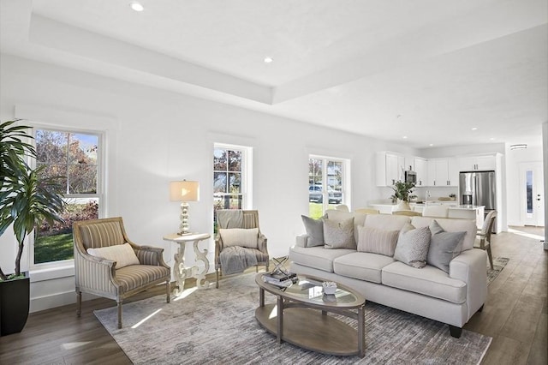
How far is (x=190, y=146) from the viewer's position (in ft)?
14.7

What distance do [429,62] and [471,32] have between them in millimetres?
478

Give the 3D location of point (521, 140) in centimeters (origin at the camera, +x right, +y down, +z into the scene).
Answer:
(686, -118, 841)

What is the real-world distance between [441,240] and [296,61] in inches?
104

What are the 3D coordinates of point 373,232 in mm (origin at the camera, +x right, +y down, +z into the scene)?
(1223, 614, 3715)

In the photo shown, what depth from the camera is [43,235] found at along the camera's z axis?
3.46 metres

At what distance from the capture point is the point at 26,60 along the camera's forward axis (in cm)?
324

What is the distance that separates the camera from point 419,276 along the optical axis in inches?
113

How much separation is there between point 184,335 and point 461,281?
2.52 m

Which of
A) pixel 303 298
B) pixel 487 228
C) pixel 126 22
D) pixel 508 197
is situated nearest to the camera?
pixel 303 298

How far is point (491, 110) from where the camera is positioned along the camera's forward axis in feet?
17.3

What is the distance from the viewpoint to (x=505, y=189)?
9.09 meters

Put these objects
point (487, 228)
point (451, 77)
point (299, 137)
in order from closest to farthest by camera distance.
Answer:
point (451, 77), point (487, 228), point (299, 137)

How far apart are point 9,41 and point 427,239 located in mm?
4528

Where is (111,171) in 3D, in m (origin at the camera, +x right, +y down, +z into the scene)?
(-2.00, -0.13, 3.74)

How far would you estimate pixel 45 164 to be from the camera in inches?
135

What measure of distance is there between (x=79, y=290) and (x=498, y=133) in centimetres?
889

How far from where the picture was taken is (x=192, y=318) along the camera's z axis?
10.0 feet

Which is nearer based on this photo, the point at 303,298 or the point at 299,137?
the point at 303,298

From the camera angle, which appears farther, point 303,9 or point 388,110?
point 388,110

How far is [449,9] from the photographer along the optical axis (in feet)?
9.02

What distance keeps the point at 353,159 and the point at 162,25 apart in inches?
215

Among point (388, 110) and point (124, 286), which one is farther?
point (388, 110)
